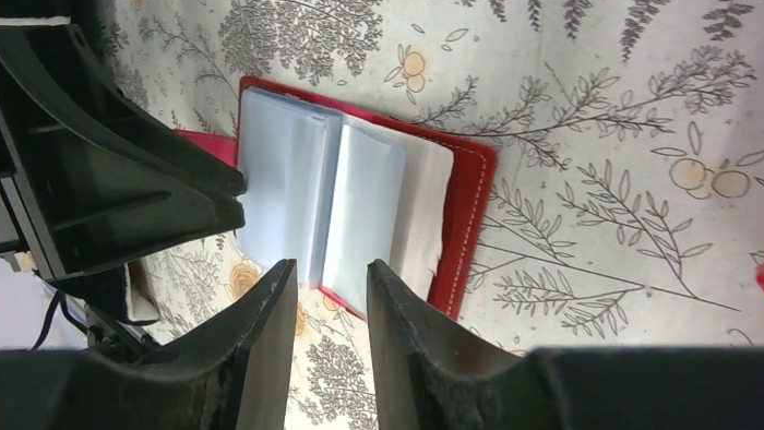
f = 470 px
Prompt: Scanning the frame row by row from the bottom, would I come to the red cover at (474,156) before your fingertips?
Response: no

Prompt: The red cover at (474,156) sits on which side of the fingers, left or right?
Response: right

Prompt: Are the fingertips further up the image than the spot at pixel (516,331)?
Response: yes

